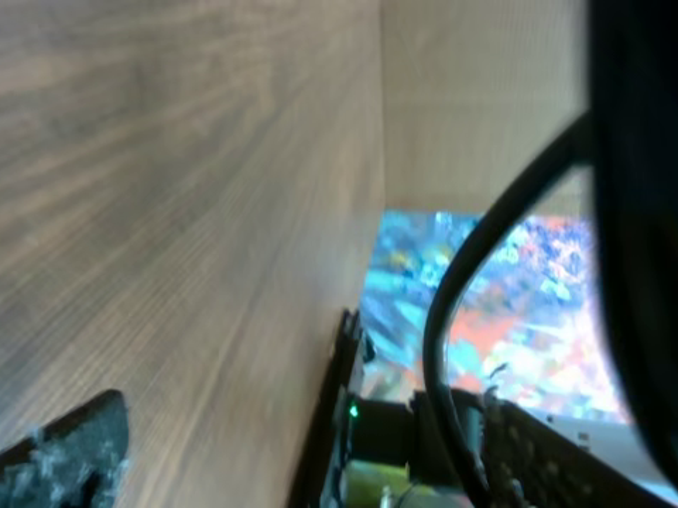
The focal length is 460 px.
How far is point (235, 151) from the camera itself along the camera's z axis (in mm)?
252

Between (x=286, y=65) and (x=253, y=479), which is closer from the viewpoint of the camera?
(x=253, y=479)

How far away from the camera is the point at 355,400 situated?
46.4cm

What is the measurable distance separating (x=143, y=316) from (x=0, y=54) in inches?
4.00

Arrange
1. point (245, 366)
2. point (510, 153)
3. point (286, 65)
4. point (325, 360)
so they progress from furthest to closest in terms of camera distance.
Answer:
point (510, 153) → point (325, 360) → point (286, 65) → point (245, 366)

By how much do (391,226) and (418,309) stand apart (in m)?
0.229

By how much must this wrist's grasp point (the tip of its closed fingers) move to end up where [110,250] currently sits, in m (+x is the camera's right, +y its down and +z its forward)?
(-0.074, -0.035, 0.063)

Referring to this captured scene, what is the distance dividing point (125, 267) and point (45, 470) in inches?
4.40

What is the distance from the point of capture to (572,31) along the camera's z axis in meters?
0.707

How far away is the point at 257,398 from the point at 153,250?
156 mm

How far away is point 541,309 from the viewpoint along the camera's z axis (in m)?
1.024

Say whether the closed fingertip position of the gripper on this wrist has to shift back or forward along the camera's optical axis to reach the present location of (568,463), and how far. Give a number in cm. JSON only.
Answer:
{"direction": "back", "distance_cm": 2.7}

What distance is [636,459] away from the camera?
0.379 meters

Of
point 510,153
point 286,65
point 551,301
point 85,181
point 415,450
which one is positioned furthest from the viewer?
point 551,301

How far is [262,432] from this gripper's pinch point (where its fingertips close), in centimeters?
24.2

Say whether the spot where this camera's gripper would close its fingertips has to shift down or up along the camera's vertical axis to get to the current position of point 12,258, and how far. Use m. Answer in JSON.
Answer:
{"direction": "up", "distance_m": 0.033}

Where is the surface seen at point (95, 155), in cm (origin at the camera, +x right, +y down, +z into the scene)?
(-8.2, -3.3, 14.9)

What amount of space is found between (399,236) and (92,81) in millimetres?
856

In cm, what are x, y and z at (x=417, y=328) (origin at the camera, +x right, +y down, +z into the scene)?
(18.3, 17.6, 110.1)

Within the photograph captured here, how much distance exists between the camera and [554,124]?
30.98 inches

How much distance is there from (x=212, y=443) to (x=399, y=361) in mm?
963

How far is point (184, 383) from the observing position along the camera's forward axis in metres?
0.211

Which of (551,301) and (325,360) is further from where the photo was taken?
(551,301)

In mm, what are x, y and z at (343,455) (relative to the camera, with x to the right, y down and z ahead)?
(4, 188, 428)

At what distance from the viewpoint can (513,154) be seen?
2.711 ft

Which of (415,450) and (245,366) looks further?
(415,450)

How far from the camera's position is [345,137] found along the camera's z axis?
53.1 centimetres
